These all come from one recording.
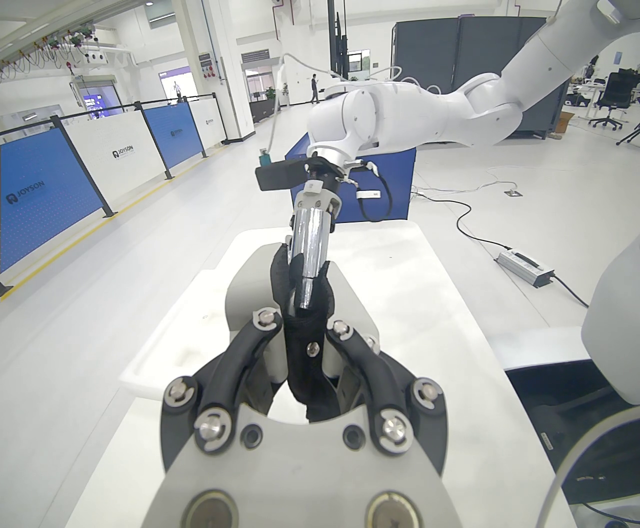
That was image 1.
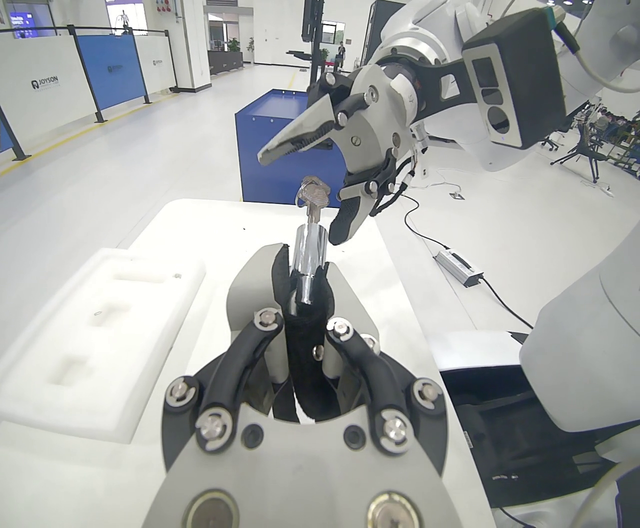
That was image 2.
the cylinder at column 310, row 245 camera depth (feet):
0.4
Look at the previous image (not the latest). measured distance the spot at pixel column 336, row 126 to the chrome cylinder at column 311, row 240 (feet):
1.0
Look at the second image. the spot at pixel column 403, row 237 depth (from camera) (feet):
5.8
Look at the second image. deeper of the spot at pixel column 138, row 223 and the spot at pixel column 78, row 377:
spot at pixel column 138, row 223
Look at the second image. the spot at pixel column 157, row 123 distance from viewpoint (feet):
11.3
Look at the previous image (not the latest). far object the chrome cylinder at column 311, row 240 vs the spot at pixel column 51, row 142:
spot at pixel column 51, row 142
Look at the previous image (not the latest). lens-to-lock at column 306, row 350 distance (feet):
0.4
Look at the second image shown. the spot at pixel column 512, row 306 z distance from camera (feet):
4.4
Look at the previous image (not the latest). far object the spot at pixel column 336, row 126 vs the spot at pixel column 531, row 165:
spot at pixel column 531, row 165
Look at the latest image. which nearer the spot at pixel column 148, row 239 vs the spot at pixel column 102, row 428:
spot at pixel column 102, row 428
